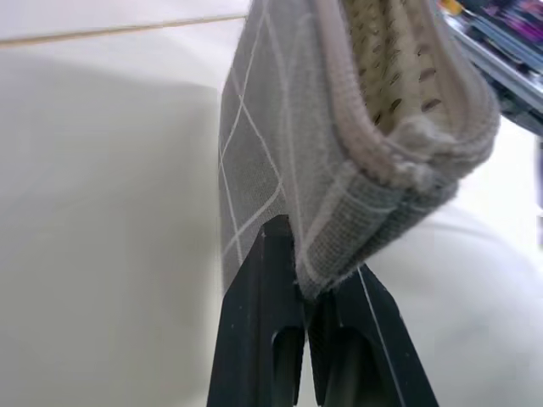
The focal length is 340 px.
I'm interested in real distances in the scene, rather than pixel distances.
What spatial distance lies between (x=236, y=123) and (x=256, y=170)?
0.034 m

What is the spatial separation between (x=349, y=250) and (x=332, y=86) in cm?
3.1

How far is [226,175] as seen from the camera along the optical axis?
14.7cm

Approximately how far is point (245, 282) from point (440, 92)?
53 millimetres

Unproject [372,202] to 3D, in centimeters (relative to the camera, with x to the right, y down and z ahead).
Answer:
(1.6, 0.0, 5.4)

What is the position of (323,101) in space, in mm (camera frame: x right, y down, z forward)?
(10, -19, 62)

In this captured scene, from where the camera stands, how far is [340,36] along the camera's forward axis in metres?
0.069

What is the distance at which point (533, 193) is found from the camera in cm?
43.1

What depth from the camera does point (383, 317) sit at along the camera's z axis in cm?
6.1

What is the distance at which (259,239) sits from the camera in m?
0.073

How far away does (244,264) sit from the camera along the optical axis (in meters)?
0.068

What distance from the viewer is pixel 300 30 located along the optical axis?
0.256 feet

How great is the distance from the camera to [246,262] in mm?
69

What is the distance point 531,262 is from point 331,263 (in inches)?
15.26

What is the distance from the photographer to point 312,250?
6.1cm

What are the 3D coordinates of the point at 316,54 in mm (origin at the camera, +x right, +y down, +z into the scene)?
(9, -31, 69)

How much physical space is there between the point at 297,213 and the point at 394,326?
1.11 inches

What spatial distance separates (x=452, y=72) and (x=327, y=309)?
5.2 cm
